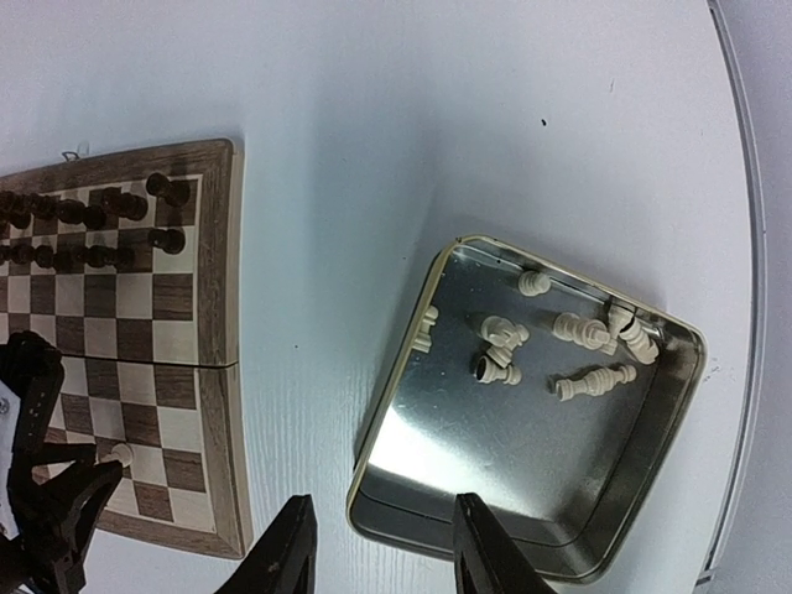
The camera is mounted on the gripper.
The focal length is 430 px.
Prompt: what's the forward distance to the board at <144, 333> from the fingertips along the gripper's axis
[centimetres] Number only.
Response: 15.1

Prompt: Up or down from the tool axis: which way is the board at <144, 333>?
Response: down

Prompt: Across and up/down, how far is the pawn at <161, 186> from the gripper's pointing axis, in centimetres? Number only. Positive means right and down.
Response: (-12.7, -5.0)

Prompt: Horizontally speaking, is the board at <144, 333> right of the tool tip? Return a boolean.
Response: false

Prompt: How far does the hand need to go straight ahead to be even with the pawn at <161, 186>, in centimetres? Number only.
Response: 16.2

